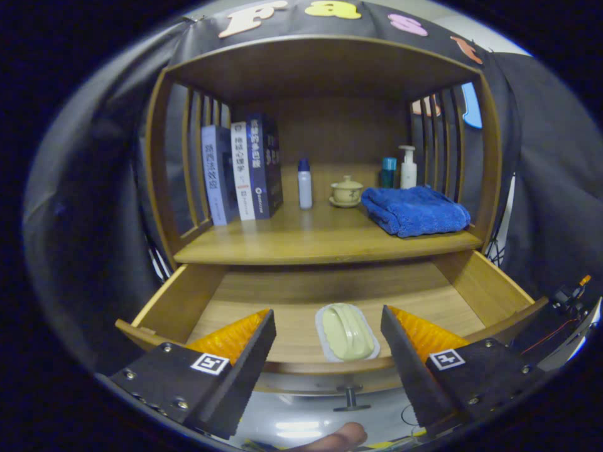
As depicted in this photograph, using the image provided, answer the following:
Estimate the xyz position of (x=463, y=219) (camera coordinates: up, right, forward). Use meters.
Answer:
(0.018, 0.289, 0.288)

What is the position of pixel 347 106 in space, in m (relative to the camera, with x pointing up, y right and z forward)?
(0.404, 0.118, 0.495)

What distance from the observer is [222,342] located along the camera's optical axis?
0.093m

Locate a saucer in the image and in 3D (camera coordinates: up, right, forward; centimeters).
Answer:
(346,204), at (5.9, 10.8, 48.8)

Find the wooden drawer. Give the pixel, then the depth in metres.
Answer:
[481, 285], 0.227 metres

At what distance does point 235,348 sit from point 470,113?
0.968m

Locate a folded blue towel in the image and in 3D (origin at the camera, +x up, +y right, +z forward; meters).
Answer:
[415, 210], at (0.031, 0.183, 0.296)

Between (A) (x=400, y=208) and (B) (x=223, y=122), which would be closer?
(A) (x=400, y=208)

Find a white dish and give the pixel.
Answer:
(347, 332)

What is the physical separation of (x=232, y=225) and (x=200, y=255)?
0.461 feet

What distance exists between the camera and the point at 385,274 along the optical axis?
0.377 m

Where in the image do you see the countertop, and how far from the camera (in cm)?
[305,242], 32.3 cm

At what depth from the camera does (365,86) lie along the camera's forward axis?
0.386m

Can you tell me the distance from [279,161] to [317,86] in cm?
26.3

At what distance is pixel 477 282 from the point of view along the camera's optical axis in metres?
0.237

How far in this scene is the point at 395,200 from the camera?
33.7cm

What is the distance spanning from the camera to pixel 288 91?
44.1 cm

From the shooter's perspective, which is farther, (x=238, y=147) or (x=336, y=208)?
(x=336, y=208)

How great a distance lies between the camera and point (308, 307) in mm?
314

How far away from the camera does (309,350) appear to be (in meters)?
0.230

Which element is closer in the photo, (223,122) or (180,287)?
(180,287)

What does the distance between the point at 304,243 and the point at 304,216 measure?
5.81 inches

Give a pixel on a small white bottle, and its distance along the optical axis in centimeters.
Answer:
(304, 183), 48.2 centimeters
